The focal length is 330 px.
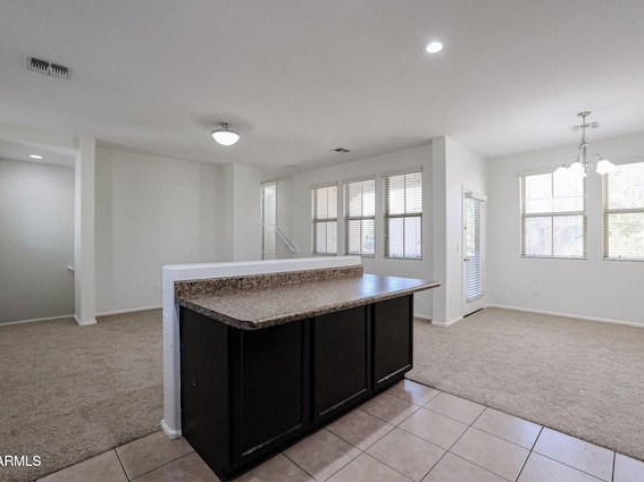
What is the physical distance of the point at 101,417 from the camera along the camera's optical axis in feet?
7.36

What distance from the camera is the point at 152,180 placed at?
558cm

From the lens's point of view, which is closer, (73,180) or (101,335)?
(101,335)

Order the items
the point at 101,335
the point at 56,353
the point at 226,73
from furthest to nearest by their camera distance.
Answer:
the point at 101,335 > the point at 56,353 > the point at 226,73

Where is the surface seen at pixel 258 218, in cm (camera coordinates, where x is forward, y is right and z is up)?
(654, -126, 45)

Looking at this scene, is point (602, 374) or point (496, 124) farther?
point (496, 124)

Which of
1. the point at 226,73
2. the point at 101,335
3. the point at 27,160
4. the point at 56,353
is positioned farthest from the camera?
the point at 27,160

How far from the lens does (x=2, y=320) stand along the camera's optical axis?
4.87 metres

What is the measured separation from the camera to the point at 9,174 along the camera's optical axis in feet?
16.1

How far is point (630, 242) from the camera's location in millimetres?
4518

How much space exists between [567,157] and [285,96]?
14.5 ft

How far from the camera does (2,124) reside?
3.97 m

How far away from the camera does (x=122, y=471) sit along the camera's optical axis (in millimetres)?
1739

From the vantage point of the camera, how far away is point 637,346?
3680 millimetres

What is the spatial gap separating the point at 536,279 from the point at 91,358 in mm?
6135

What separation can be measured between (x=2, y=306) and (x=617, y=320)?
349 inches

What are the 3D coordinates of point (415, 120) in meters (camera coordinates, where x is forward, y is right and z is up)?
(3.95, 1.12, 1.45)

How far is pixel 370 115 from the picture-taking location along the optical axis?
3768mm

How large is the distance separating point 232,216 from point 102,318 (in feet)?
8.55

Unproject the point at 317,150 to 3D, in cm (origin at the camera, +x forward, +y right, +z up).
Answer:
(532, -7, 147)

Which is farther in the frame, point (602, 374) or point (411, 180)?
point (411, 180)

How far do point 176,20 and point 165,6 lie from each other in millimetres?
135

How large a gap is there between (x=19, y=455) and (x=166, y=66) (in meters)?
2.79
